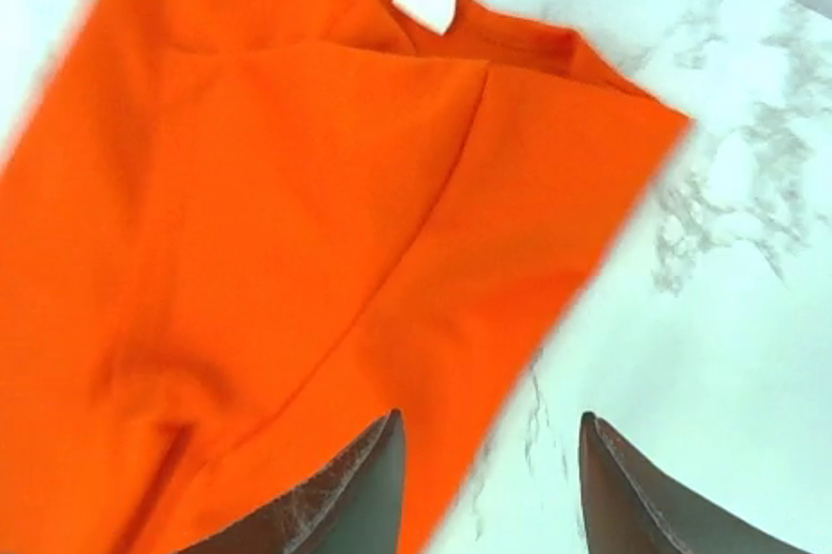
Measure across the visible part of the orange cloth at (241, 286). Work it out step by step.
Physical size: about 21.8 cm
Edge pixels: (14, 154), (486, 429)
Apparent size = sqrt((486 - 14)^2 + (429 - 154)^2) = 546 px
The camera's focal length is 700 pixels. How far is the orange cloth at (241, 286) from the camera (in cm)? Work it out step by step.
Distance from the camera = focal length * physical size / apparent size = 700 * 21.8 / 546 = 27.9 cm
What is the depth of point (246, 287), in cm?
27.6
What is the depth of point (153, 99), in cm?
27.5
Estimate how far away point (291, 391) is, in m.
0.276
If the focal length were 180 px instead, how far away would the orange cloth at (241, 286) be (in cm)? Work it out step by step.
Distance from the camera = focal length * physical size / apparent size = 180 * 21.8 / 546 = 7.2 cm
